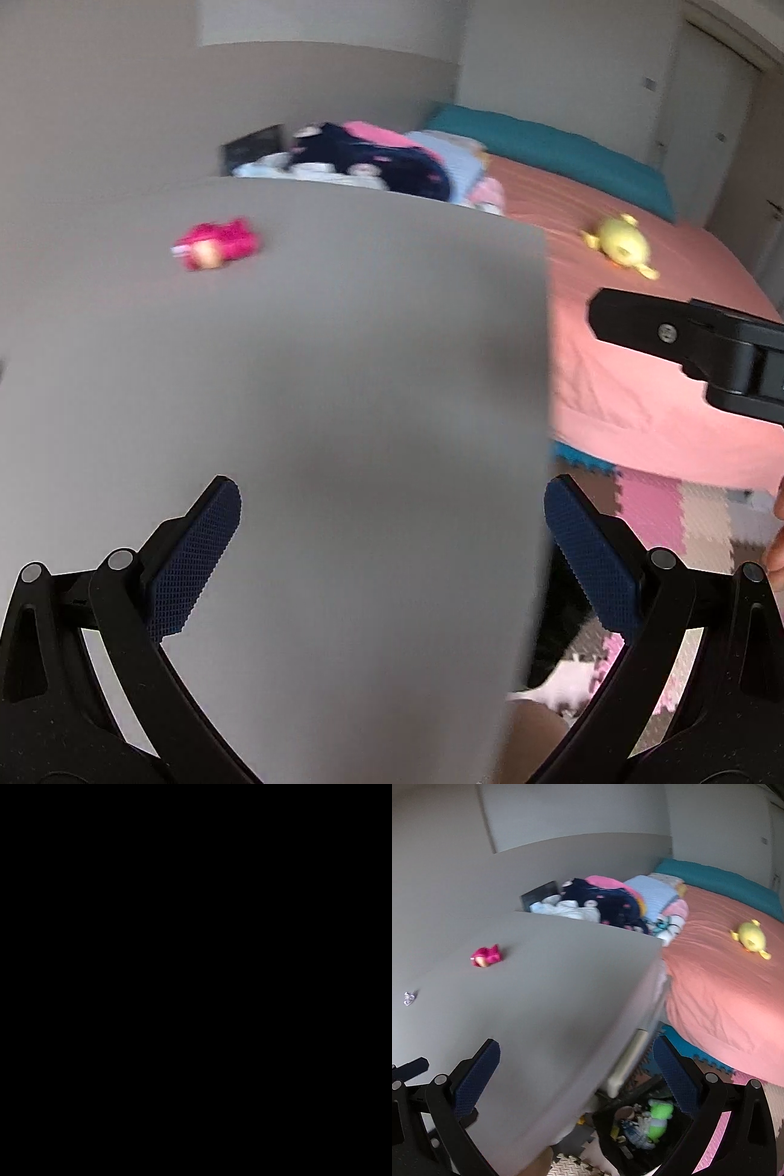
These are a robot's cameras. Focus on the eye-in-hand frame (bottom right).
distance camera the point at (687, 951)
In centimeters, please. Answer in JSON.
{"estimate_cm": 70.4}

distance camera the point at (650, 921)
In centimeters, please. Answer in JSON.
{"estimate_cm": 73.0}

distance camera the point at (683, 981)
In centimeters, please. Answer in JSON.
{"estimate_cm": 67.2}

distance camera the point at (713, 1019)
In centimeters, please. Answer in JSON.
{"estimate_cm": 63.5}

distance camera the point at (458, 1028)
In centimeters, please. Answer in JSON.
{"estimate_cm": 23.7}

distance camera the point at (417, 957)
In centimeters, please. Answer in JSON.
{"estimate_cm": 34.5}

